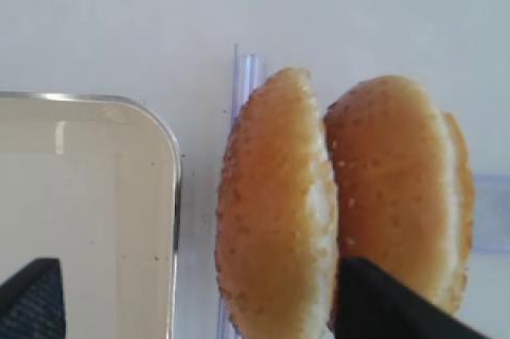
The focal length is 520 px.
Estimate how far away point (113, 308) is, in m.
0.24
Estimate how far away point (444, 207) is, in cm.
13.2
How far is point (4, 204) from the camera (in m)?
0.24
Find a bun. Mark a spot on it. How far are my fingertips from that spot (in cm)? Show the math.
Where the fingertips would meet: pixel (199, 292), depth ≈ 12.2 cm
Bun: pixel (277, 207), depth ≈ 13.0 cm
Forward = object depth − fingertip depth = 13.0 − 12.2 = 0.8 cm
Right of the fingertips ≈ 2.0 cm
Down from the fingertips ≈ -2.0 cm
Distance = √(forward² + right² + down²) = √(0.8² + 2.0² + (-2.0)²) = 2.9 cm
